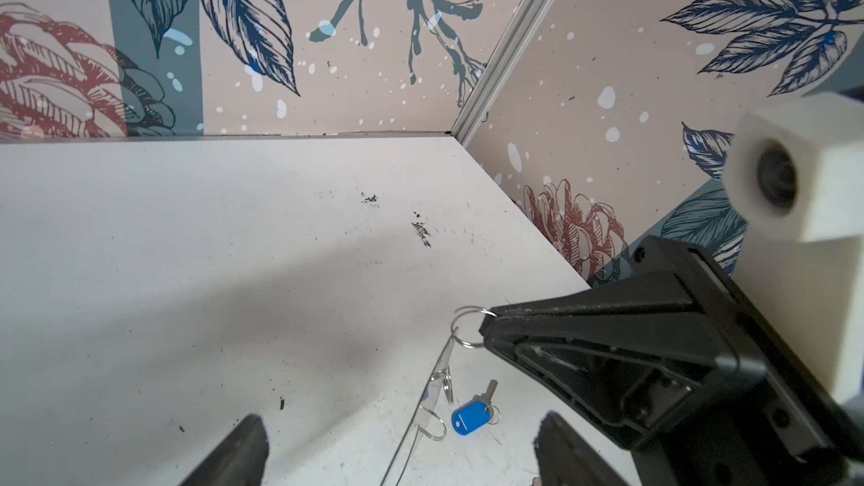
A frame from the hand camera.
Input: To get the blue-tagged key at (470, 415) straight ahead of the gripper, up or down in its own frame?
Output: down
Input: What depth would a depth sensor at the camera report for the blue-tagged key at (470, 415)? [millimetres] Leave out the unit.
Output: 358
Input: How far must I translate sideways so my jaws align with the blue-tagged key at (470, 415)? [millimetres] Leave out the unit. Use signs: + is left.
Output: -75
